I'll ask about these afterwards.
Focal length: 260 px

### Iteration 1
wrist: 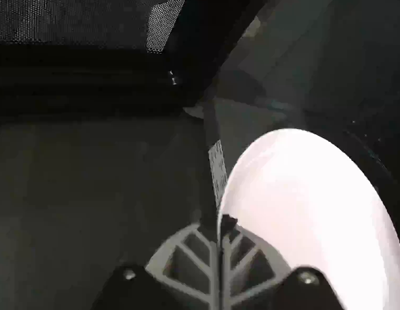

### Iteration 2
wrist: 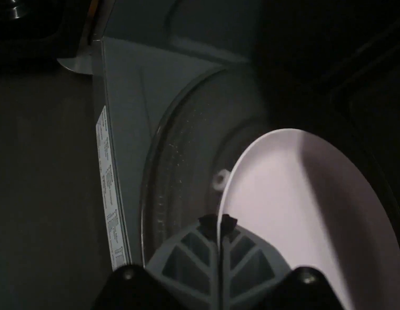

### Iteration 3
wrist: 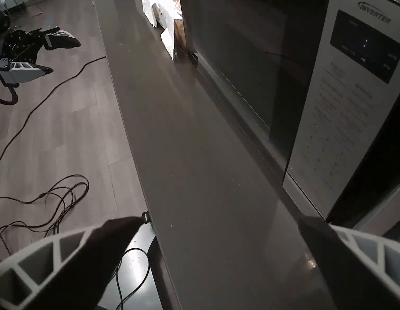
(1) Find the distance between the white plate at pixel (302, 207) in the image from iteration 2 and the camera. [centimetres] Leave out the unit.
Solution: 19.3
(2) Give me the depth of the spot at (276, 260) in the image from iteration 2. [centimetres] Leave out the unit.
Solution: 8.6
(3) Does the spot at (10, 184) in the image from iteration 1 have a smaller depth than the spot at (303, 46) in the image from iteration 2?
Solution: yes
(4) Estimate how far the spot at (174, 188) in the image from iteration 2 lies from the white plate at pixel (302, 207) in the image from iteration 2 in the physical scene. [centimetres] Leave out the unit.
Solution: 10.8
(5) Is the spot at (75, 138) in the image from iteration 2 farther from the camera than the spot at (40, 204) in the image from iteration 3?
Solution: no
